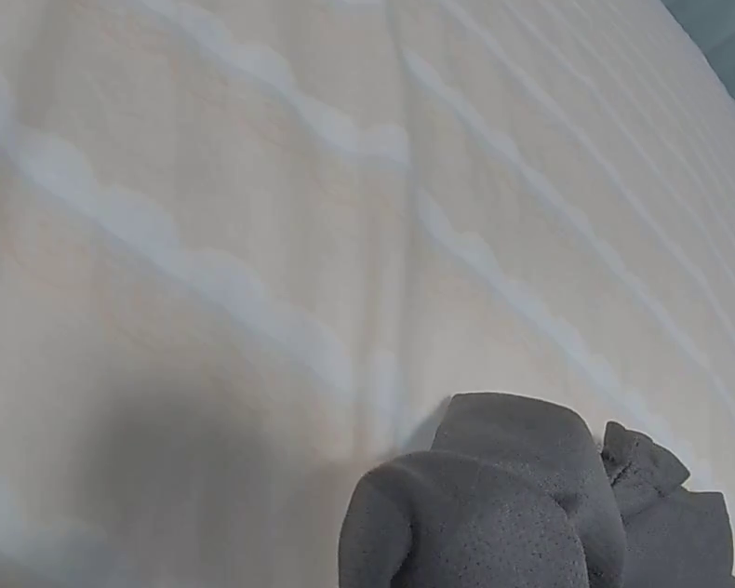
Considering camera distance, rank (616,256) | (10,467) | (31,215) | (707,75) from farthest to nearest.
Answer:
(707,75) → (616,256) → (31,215) → (10,467)

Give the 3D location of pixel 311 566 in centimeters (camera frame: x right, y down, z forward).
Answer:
(-1.4, 6.8, 10.9)

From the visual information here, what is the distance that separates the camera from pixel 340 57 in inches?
7.14

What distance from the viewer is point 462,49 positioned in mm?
243

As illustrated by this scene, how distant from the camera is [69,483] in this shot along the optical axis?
0.089m

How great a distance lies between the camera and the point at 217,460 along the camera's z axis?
0.108m

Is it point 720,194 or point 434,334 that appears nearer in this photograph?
point 434,334

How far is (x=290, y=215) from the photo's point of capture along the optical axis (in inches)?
5.71

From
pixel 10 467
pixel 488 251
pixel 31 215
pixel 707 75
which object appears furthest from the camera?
pixel 707 75

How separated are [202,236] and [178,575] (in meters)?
0.086

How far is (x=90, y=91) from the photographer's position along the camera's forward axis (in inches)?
4.86

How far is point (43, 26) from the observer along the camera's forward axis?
119 millimetres

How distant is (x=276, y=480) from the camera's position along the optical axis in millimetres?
114

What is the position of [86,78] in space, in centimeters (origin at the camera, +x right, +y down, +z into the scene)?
(-8.0, -6.5, 12.4)

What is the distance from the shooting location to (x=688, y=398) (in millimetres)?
255

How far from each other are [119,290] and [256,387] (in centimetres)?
4.2

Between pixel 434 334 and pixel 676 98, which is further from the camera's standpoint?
pixel 676 98

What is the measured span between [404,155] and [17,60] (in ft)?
0.426

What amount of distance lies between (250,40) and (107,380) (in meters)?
0.127

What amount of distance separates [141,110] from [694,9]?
64.72 inches

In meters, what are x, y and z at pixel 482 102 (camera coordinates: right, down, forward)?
(0.057, -0.095, 0.232)

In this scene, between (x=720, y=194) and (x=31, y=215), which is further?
(x=720, y=194)

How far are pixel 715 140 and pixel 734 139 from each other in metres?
0.214
